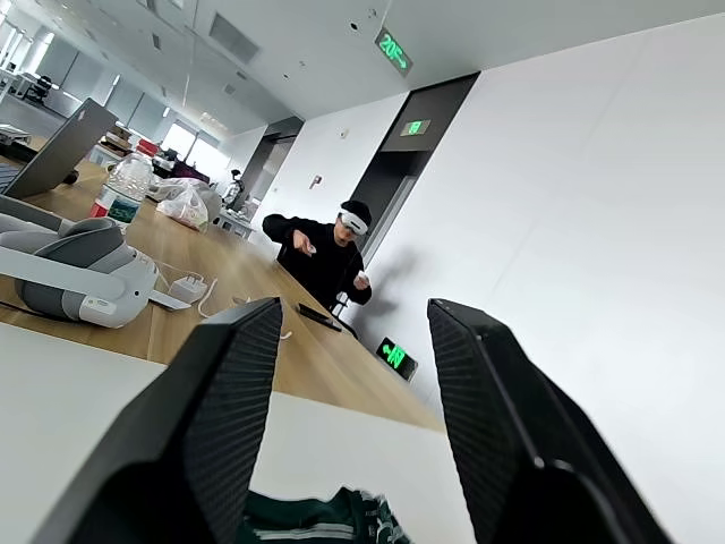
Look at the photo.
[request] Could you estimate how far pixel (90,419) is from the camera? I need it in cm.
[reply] About 27.8 cm from the camera.
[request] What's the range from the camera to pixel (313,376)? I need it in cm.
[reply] Approximately 61.9 cm.
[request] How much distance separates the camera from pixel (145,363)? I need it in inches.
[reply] Pixel (145,363) sits about 15.3 in away.
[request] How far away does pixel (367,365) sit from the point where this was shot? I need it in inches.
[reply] The camera is 34.4 in from pixel (367,365).
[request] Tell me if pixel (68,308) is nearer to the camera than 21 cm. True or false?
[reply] False.
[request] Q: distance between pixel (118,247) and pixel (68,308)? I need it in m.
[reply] Approximately 0.087 m.
